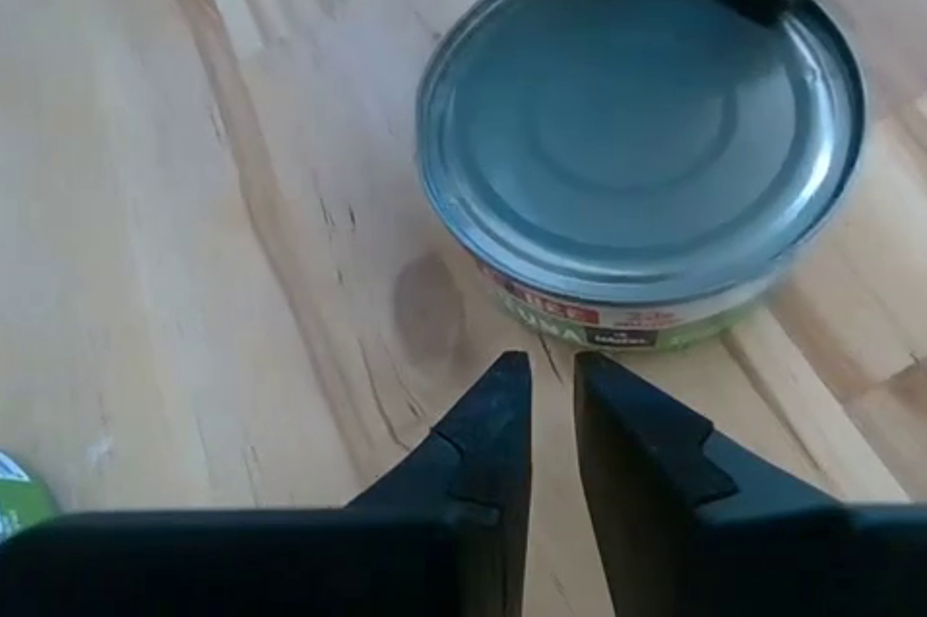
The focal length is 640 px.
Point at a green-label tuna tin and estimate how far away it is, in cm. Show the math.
Location: (639, 123)
Endpoints: (481, 264), (765, 27)
Span in the image = sqrt((765 - 481)^2 + (264 - 27)^2) = 370 px
Actual span: about 7.0 cm
Distance from the camera = focal length * actual span / span in the image = 640 * 7.0 / 370 = 12.1 cm
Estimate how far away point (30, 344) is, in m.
0.162
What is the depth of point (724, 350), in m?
0.131
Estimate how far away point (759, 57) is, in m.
0.117
